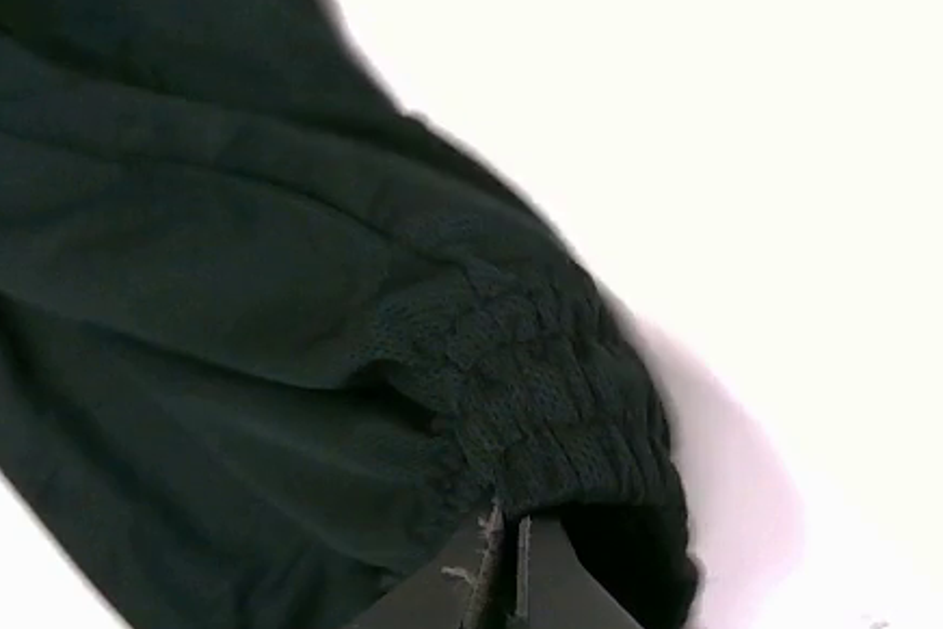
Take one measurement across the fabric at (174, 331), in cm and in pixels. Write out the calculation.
Actual size ≈ 21.2 cm
Opposite edges: (5, 471), (425, 126)
Size in the image = √((425 − 5)² + (471 − 126)²) = 544 px
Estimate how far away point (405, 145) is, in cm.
29.7
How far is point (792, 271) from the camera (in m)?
0.29
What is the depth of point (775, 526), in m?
0.30
